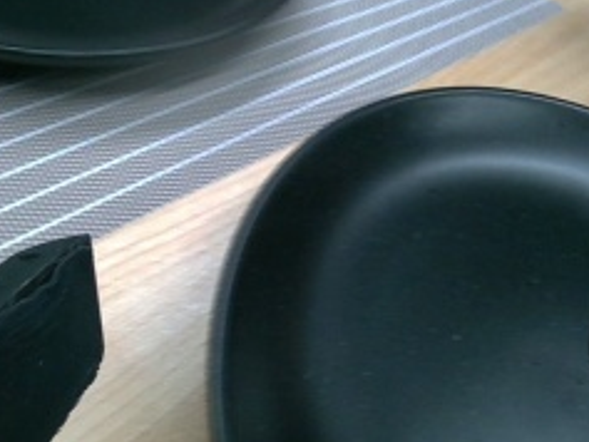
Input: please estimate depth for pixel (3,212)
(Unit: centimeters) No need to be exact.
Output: 17 centimetres
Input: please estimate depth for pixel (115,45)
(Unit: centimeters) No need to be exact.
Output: 18 centimetres
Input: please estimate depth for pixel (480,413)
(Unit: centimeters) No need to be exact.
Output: 15 centimetres
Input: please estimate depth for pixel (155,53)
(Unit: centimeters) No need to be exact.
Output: 19 centimetres
